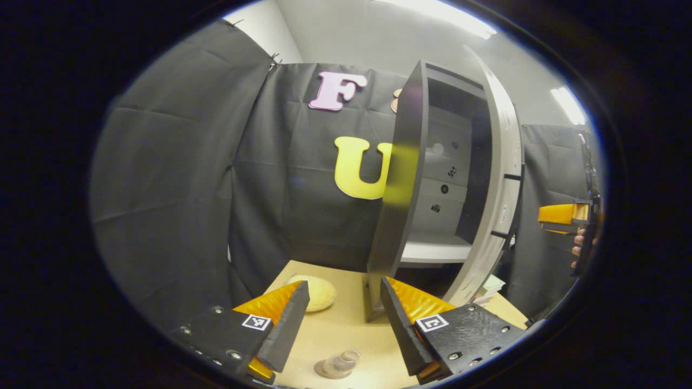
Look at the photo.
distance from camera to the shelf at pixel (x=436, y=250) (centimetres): 47
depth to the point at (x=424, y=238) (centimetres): 59
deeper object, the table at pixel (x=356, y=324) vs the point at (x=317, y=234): point at (x=317, y=234)
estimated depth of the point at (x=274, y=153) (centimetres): 78
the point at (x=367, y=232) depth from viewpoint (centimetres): 82
